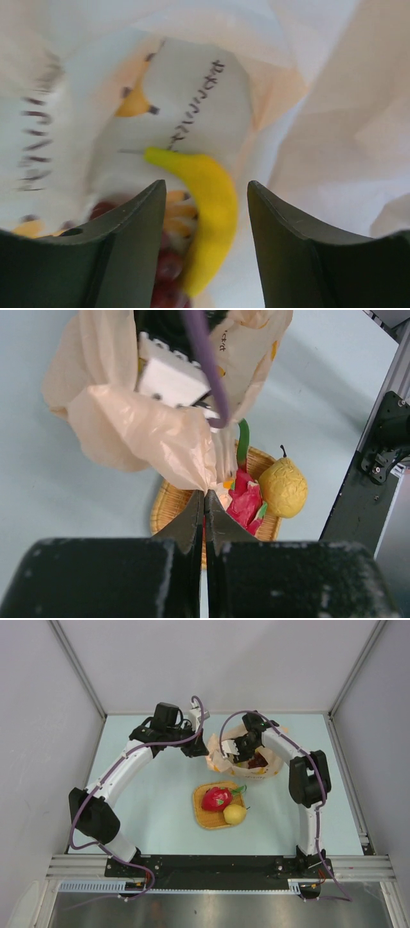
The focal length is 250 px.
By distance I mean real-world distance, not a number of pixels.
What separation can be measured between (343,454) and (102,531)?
452mm

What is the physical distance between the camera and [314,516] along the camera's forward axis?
1.483 feet

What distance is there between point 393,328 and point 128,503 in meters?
0.73

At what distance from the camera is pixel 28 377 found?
0.34 metres

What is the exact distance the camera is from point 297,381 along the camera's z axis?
47.3 cm

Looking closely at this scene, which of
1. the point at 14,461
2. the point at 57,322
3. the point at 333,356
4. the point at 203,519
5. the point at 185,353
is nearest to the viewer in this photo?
the point at 203,519

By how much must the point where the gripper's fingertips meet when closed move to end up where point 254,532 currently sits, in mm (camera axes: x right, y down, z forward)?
(63, 68, 175)

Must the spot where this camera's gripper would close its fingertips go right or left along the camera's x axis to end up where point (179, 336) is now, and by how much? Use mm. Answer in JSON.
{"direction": "left", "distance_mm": 23}

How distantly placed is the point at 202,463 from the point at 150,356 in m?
0.10

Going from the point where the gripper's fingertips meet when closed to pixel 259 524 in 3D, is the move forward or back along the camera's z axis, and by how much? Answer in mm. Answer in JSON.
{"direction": "forward", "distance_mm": 175}

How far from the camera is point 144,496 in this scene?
1.203 feet

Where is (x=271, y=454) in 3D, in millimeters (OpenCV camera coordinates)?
(112, -20, 438)

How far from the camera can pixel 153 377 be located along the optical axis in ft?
0.61

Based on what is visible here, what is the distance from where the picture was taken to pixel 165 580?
0.03m

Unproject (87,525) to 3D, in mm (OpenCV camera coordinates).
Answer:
(-164, 81, 340)

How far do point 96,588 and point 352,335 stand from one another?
0.67m

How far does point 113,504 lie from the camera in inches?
13.91

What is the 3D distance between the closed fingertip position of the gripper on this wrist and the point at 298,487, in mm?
232

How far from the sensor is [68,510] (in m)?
0.34

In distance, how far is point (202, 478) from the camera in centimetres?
13.8

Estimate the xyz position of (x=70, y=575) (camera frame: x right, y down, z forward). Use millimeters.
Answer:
(-18, 14, 32)

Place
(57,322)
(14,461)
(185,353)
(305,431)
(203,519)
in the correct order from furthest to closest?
(305,431), (57,322), (14,461), (185,353), (203,519)

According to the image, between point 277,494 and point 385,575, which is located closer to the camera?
point 277,494

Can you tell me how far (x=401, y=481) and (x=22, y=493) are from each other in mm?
680

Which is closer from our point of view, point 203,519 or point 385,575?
point 203,519

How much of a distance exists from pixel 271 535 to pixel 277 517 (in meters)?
0.03
